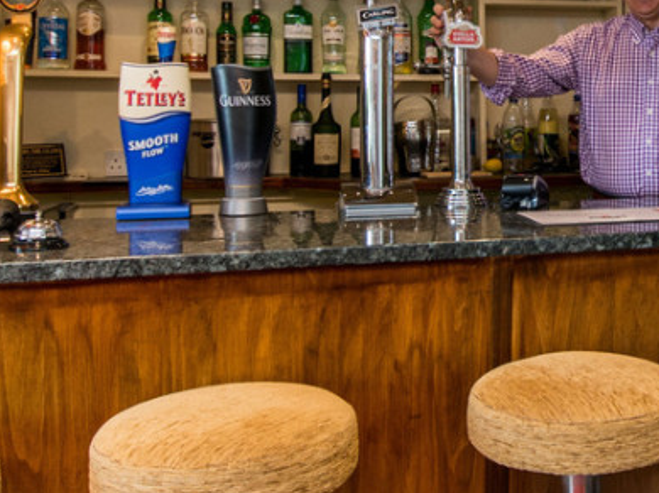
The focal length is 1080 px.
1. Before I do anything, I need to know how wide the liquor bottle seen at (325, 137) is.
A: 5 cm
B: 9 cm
B
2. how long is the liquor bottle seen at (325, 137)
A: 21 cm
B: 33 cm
B
